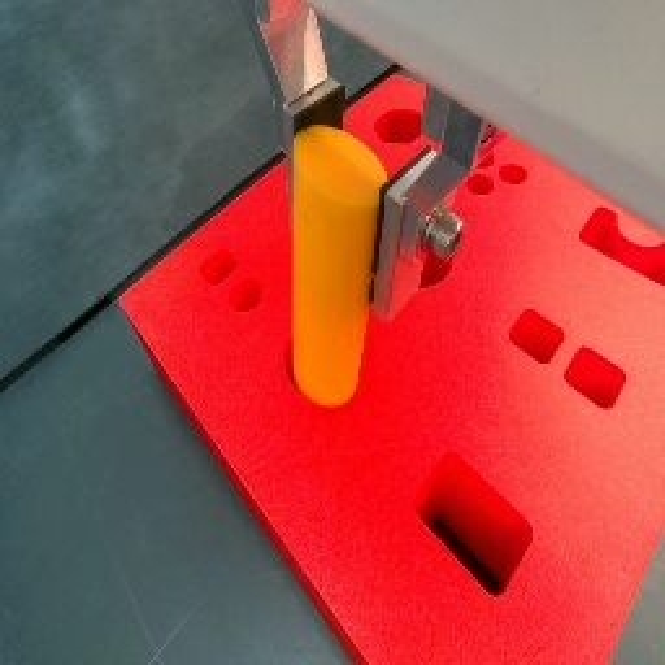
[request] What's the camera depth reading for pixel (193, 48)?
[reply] Pixel (193, 48) has a depth from the camera of 31.7 centimeters.
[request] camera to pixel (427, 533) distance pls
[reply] The camera is separated from pixel (427, 533) by 13.7 centimeters.
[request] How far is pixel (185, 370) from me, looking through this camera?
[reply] In this image, the depth of pixel (185, 370) is roughly 18.5 centimeters.
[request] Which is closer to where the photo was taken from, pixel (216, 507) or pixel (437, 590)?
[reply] Out of pixel (216, 507) and pixel (437, 590), closest to the camera is pixel (437, 590).
